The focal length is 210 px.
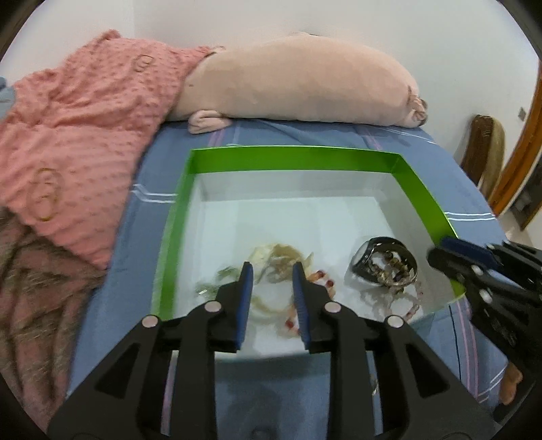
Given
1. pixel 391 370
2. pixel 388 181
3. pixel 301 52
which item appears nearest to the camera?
pixel 391 370

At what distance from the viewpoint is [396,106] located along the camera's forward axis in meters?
0.383

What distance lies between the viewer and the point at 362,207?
27.2 centimetres

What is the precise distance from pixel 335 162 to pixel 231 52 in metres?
0.377

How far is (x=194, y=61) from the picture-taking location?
0.358 meters

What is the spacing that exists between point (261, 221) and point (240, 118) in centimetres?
29.4

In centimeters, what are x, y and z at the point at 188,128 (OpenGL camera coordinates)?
(-17.3, 18.4, -38.6)

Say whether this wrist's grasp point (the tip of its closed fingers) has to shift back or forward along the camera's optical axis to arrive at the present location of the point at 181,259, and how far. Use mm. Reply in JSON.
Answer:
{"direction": "forward", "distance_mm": 40}

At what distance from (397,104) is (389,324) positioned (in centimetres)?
51.1

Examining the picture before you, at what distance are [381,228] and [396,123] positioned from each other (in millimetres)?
393

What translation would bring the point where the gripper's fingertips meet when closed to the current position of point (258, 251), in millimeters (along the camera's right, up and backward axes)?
(-10, 4, -44)

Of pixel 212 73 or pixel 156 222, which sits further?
pixel 212 73

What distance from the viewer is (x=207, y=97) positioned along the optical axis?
368 millimetres

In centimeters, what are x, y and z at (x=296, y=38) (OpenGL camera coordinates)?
(6.1, 42.0, -35.8)

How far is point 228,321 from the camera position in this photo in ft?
0.239

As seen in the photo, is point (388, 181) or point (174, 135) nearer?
point (388, 181)

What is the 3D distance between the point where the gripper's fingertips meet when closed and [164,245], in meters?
0.079

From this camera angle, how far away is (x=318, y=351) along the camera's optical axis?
0.065 meters

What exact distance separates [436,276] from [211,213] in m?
0.289

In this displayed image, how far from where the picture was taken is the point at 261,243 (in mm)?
228

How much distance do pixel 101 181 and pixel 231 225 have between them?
179mm

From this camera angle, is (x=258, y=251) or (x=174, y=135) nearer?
(x=258, y=251)

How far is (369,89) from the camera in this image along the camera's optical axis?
36.0 cm

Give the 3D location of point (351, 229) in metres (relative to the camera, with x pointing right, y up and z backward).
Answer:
(0.100, -0.017, -0.247)

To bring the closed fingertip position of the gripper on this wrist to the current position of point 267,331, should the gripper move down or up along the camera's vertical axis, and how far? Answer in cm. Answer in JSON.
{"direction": "down", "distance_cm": 6.9}

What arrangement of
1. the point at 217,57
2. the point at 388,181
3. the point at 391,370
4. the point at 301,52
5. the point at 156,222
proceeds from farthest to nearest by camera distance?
the point at 217,57 > the point at 301,52 > the point at 388,181 > the point at 156,222 > the point at 391,370

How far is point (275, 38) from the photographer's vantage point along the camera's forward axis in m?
0.435
